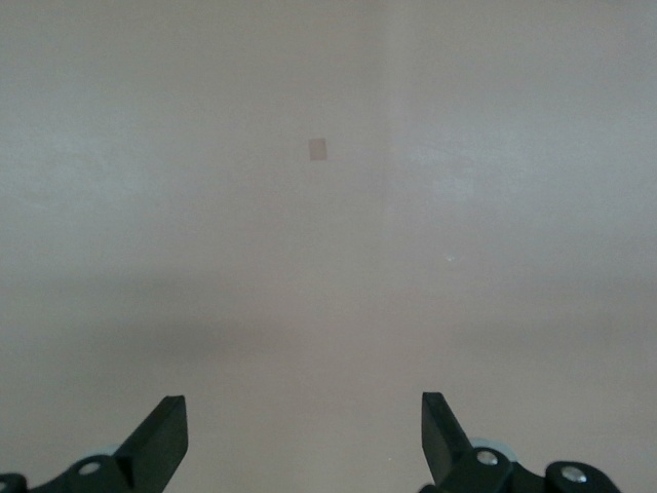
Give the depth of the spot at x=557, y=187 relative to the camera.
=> 571 millimeters.
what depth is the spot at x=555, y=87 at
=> 557 millimeters.
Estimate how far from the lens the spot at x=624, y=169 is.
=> 572 millimeters.
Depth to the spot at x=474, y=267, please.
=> 579 millimeters.
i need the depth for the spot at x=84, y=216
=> 552 millimeters.
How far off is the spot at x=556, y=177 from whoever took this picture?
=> 570 millimeters.
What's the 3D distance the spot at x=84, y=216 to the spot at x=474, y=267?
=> 559 millimeters.
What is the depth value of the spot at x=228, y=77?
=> 540 millimeters.
